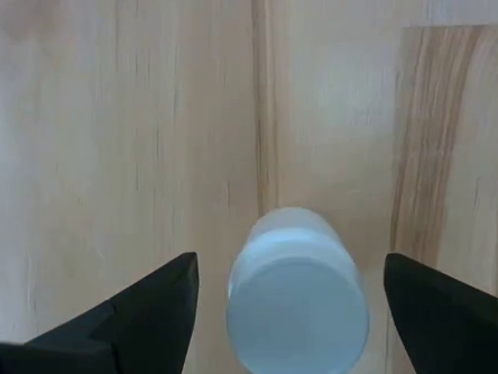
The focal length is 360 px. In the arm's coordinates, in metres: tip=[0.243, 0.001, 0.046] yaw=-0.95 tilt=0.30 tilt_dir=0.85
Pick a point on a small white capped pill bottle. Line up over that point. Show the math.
Small white capped pill bottle: pixel (297, 298)
Where the gripper would land: (293, 269)
Offset right in the picture ≈ 0.001 m
Offset up in the picture ≈ -0.002 m
Picture right, in the arm's axes = (cos(yaw), sin(yaw)) = (cos(-0.95), sin(-0.95)) = (0.582, -0.813)
Picture up, in the arm's axes = (-sin(yaw), cos(yaw)) = (0.813, 0.582)
Move = offset right × picture right + offset up × picture up = 0.001 × (0.582, -0.813) + (-0.002) × (0.813, 0.582) = (-0.001, -0.002) m
Target = tip + move = (0.243, 0.001) + (-0.001, -0.002) = (0.242, -0.001) m
Length of the move = √((-0.001)² + (-0.002)²) = 0.002 m
Lined up already (within 0.02 m)? 0.002 < 0.02, so yes
